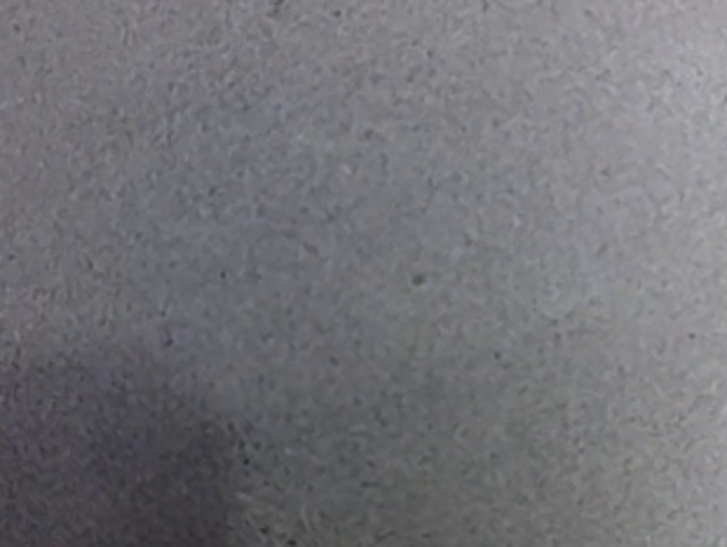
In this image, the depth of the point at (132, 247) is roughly 10cm.
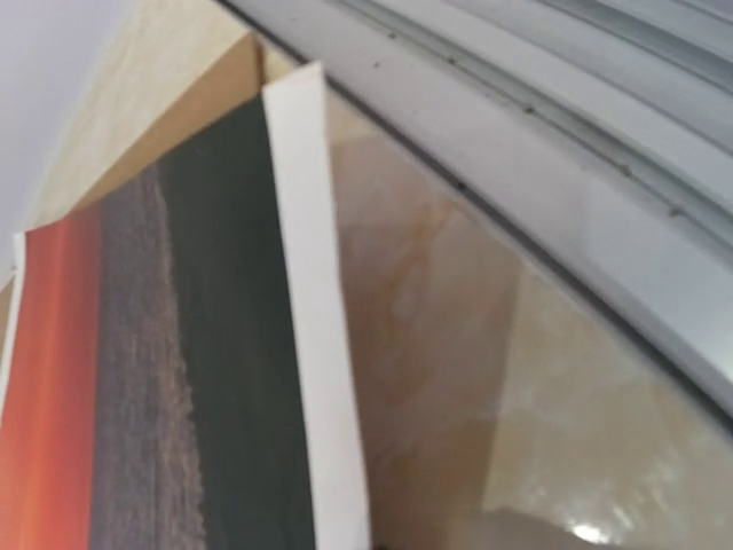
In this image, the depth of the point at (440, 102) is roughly 15cm.
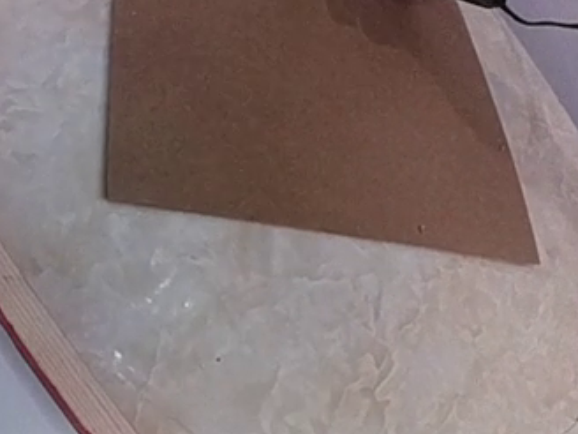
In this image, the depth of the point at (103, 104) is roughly 29cm.
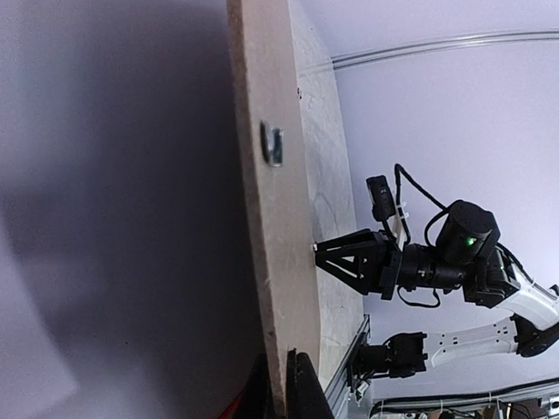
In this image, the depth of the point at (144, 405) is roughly 13cm.
